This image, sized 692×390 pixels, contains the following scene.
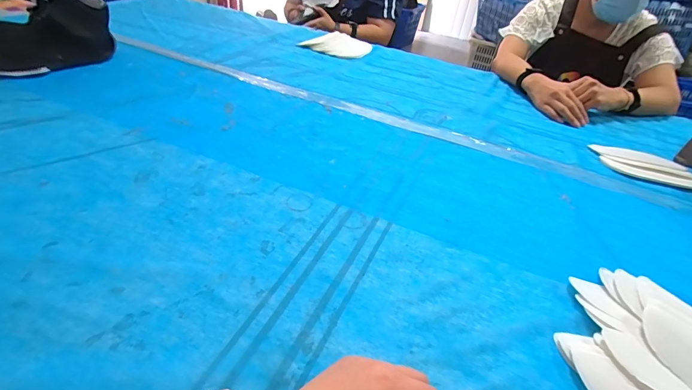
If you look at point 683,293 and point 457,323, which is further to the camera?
point 683,293

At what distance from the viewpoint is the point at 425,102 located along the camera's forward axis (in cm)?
82.6

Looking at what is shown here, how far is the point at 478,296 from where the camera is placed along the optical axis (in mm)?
419

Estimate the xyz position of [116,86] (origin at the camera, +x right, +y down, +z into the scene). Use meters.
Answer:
(-0.467, -0.220, 0.755)

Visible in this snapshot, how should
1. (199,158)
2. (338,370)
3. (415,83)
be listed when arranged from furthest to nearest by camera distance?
(415,83)
(199,158)
(338,370)

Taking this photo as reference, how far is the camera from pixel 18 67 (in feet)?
2.444

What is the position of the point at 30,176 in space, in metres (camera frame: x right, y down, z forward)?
(-0.435, -0.026, 0.512)

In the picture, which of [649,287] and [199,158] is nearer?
[649,287]

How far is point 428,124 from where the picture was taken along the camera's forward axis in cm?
74.4

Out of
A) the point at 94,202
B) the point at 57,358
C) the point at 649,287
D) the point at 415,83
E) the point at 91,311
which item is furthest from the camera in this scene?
the point at 415,83

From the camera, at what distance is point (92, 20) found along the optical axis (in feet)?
2.651

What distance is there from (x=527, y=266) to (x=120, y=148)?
61.4 cm

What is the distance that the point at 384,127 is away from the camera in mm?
712

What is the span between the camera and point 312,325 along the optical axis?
368mm

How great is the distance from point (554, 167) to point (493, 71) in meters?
0.486

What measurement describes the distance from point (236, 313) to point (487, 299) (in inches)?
10.76

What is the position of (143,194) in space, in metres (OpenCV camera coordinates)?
(-0.272, -0.001, 0.499)

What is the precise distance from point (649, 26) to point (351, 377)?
123.8 cm

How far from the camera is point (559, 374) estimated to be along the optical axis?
1.166ft

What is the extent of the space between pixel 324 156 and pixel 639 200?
0.516m

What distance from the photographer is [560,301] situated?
422 millimetres

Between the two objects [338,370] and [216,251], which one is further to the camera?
[216,251]

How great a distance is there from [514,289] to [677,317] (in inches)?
6.35
